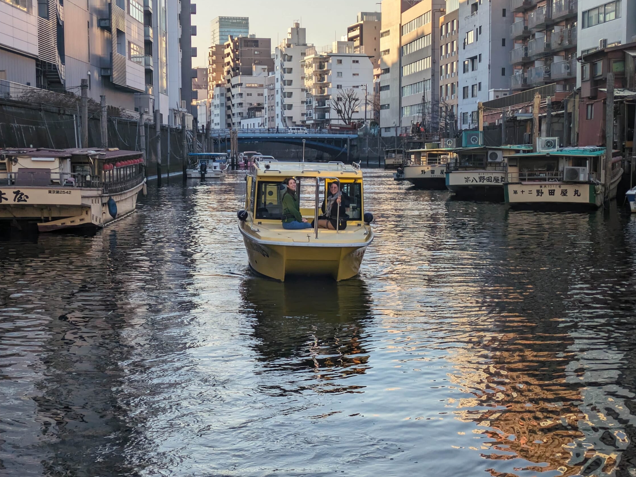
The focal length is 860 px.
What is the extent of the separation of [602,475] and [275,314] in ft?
28.3

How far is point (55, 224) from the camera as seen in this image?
2842 cm

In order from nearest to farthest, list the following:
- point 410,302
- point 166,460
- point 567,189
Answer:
point 166,460 → point 410,302 → point 567,189

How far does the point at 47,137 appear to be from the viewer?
153ft

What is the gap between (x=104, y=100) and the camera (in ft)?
168

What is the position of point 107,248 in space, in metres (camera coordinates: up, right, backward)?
(-0.31, -6.45, -26.22)

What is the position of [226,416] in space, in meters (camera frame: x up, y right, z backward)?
(-2.04, -1.06, -9.87)

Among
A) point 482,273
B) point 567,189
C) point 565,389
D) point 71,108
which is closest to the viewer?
point 565,389

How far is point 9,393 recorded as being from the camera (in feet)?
35.4

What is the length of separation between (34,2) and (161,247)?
103 ft

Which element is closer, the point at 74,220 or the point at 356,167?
the point at 356,167

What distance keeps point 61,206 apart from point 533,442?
2148 centimetres

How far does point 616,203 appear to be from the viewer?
4418 centimetres

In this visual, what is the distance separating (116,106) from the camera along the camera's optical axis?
76857 millimetres

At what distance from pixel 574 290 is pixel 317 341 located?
7444mm

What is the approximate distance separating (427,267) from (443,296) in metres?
4.40

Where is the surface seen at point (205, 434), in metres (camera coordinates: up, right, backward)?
(-2.11, -1.21, -9.24)

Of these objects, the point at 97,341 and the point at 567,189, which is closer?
the point at 97,341

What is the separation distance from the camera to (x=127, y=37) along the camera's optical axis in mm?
79310

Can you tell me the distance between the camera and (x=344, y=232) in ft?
61.4

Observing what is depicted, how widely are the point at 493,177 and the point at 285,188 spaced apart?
104ft

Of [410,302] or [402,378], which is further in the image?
[410,302]

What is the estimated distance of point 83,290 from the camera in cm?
1866
